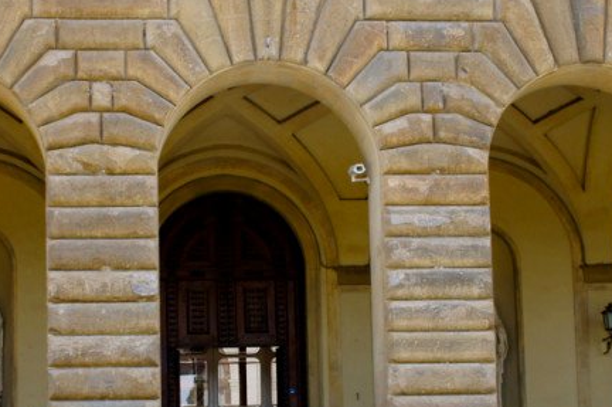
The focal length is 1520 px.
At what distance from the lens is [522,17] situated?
16.7 meters

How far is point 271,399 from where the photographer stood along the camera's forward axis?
2116 cm

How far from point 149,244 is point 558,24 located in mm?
5052

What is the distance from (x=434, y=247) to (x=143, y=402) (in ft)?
11.4

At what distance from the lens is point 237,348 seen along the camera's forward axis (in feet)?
69.6

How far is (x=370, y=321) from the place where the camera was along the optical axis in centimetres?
2094

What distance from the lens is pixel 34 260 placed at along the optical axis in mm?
20477

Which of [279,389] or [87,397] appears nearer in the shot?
[87,397]

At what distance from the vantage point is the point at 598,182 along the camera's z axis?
2129cm

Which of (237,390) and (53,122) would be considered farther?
(237,390)

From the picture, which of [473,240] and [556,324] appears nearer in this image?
[473,240]

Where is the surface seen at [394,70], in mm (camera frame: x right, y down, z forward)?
(947, -1420, 16416)

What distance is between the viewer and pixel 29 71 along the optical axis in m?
16.0

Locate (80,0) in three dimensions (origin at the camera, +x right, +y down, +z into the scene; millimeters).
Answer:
(-2395, -2141, 16245)

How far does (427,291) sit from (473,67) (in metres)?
2.49

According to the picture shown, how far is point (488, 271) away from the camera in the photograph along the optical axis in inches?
638

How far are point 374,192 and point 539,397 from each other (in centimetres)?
587

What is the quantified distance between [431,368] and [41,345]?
6.59 metres

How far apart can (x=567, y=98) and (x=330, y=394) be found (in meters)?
5.08

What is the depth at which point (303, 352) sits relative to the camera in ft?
69.5

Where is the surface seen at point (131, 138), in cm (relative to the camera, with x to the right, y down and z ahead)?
(-183, -68, 1597)
